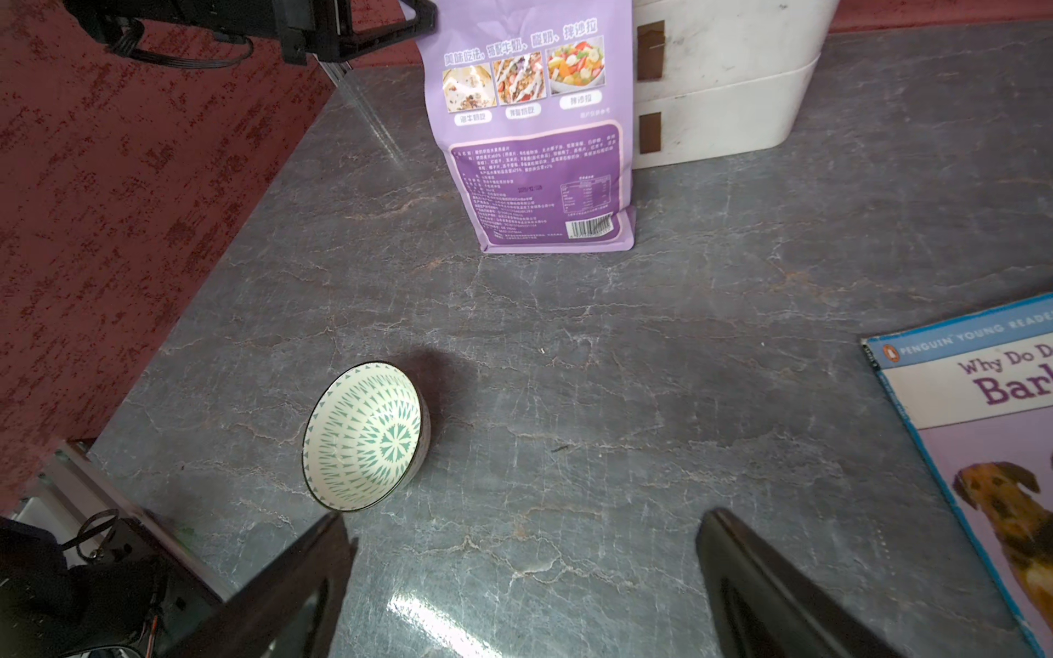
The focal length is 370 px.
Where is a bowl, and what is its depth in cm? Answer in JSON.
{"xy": [367, 435], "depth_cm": 36.1}
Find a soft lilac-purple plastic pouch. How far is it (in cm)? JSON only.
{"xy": [528, 64], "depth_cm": 27.4}
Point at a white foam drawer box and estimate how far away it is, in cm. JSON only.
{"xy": [725, 56], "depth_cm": 30.4}
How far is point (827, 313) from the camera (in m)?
0.30
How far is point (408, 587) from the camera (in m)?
0.31
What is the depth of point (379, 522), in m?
0.34
